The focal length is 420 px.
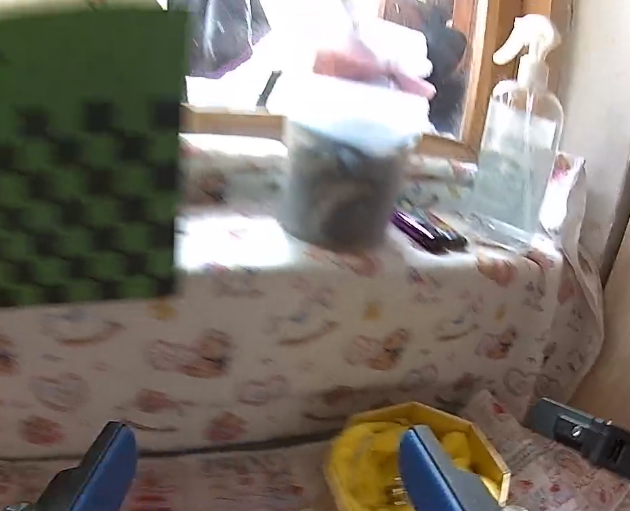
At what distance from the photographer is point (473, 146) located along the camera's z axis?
44.9cm

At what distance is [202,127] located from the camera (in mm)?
327

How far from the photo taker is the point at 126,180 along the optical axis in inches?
6.06

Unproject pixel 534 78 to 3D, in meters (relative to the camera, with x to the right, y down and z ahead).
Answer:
(0.191, -0.157, 0.302)

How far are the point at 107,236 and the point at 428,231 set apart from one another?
0.221 m

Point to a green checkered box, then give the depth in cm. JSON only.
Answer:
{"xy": [8, 163], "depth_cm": 12.9}

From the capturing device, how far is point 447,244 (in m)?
0.304

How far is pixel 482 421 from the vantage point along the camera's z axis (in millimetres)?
315

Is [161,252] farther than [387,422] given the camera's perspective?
No

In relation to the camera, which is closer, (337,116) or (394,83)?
(337,116)

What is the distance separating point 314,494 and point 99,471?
206mm

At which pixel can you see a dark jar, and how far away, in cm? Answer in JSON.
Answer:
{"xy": [342, 177], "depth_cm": 24.7}

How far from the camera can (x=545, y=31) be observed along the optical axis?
0.279m

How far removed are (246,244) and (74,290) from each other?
0.109 metres

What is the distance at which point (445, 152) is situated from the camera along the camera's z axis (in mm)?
426

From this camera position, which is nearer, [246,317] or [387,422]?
[246,317]

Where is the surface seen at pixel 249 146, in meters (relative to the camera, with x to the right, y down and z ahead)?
(-0.049, -0.087, 0.319)

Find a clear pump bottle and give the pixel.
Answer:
[519, 136]

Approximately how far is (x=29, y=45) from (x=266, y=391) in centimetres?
24.0

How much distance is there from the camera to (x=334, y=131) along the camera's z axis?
0.238 m
